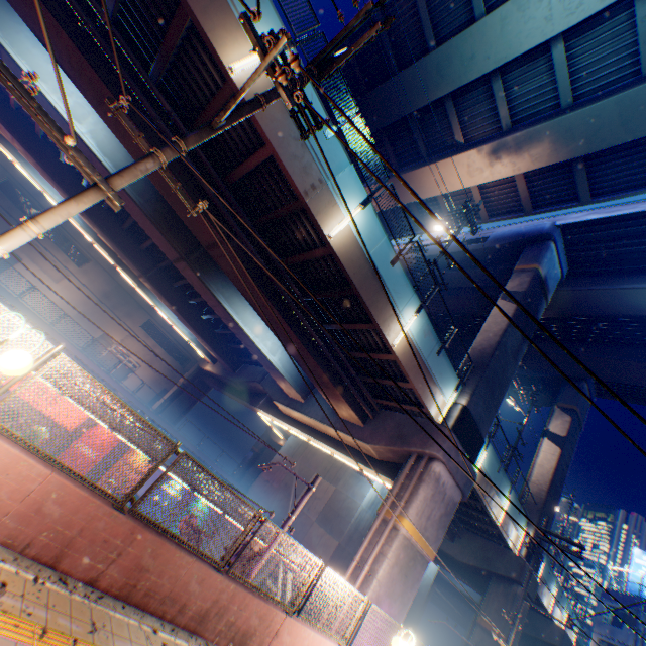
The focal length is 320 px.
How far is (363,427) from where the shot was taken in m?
16.8

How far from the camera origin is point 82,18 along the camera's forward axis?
8.92 metres

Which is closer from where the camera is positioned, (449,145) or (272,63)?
(272,63)

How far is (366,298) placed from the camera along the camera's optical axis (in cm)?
1184

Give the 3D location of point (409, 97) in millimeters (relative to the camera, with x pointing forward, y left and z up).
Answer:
(19031, -5085, 13292)

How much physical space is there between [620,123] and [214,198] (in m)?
18.0

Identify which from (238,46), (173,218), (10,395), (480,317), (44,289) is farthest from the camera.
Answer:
(44,289)

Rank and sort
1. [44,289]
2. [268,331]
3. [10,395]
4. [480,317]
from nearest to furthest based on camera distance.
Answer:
[10,395]
[268,331]
[480,317]
[44,289]

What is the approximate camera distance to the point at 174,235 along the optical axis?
52.2 ft

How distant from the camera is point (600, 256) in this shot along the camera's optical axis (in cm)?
2125

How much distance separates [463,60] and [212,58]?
14046mm

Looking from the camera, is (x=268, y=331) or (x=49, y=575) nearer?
(x=49, y=575)

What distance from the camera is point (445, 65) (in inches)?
666

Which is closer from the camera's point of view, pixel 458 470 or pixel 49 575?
pixel 49 575

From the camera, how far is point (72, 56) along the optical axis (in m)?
9.61

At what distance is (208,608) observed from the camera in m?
6.20

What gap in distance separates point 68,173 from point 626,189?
34110mm

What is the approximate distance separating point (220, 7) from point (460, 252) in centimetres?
2173

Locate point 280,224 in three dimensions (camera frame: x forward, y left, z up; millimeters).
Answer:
(12094, 1606, 3685)

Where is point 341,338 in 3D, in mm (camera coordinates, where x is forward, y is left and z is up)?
(15234, -881, -738)

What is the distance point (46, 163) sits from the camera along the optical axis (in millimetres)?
21297

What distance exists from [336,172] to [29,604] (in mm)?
11522

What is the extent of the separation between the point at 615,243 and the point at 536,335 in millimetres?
10305
